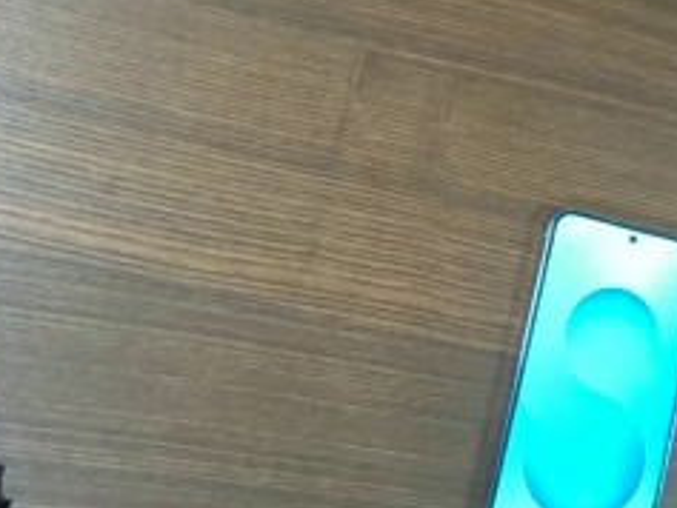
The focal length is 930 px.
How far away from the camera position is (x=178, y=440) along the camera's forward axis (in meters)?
0.352

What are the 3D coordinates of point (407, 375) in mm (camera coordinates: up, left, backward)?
(-47, -28, -363)

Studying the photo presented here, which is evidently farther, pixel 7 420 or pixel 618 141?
pixel 618 141

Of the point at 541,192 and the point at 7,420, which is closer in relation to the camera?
the point at 7,420

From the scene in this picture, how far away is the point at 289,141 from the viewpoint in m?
0.357

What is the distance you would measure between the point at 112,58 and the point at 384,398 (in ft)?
0.532

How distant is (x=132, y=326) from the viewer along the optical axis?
0.350 m

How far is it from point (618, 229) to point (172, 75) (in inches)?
7.21

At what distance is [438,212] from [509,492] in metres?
0.113

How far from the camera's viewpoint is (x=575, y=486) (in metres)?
0.363

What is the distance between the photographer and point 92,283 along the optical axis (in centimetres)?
34.8

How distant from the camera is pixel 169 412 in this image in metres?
0.352

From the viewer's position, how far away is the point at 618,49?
373 mm

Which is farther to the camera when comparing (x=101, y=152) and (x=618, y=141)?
(x=618, y=141)

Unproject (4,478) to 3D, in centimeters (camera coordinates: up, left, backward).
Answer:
(-7.8, 11.4, -34.5)

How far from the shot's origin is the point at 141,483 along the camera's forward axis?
1.150 feet

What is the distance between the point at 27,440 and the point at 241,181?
11.8 cm

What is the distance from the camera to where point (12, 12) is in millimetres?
345

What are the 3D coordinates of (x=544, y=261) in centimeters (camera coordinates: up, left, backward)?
(-0.3, -8.3, -36.6)

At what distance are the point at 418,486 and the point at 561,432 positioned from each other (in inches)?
2.36

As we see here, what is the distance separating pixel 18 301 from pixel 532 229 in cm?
19.3
